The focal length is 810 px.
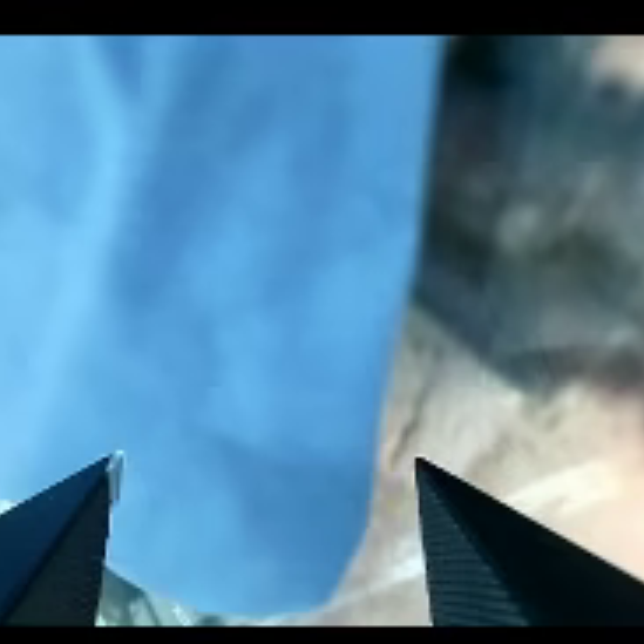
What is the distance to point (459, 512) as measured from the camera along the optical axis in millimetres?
168

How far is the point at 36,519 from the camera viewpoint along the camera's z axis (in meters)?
0.149

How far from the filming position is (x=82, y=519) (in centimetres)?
16.1

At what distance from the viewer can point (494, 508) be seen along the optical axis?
168 millimetres

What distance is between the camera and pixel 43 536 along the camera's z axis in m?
0.142

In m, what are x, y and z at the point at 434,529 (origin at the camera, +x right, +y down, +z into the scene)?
(0.025, 0.047, 0.181)

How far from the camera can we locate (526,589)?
13.8 cm

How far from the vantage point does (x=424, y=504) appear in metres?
0.188

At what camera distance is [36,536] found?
141 millimetres

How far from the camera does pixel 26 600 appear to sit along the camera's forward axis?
13.3cm
